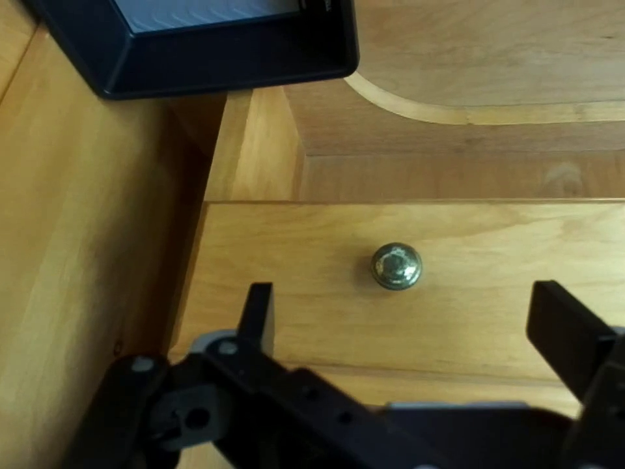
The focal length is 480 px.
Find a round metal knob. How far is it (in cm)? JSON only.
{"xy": [396, 266], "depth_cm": 20.6}
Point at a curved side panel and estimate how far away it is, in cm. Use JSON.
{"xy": [26, 293], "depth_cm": 26.2}
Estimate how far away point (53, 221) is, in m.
0.278
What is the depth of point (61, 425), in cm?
28.9
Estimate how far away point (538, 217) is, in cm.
21.6
